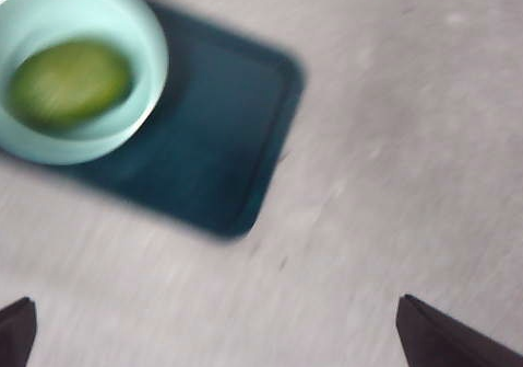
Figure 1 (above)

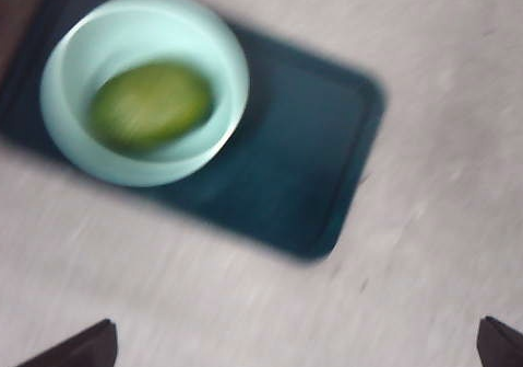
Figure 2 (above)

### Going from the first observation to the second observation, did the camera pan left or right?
left

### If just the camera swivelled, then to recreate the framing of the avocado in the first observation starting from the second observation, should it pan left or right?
right

